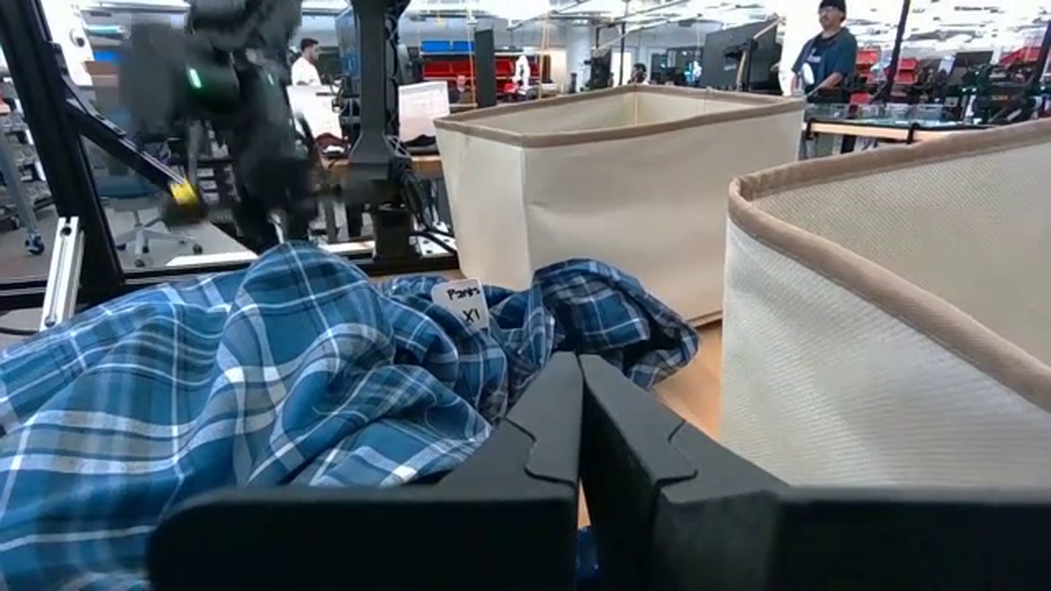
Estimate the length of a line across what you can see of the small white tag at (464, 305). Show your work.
Actual span ≈ 2.9 cm
Edges: (442, 305), (486, 305)
Span in the image = 486 − 442 = 44 px
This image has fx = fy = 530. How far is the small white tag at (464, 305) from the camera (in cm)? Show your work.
Depth = focal length × actual span / span in the image = 530 × 2.9 / 44 = 34.9 cm
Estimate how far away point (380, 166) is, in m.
0.689
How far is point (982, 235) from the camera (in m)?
0.261
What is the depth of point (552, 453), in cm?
6.6
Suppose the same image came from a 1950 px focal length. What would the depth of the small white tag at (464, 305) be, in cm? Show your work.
Depth = focal length × actual span / span in the image = 1950 × 2.9 / 44 = 128.5 cm
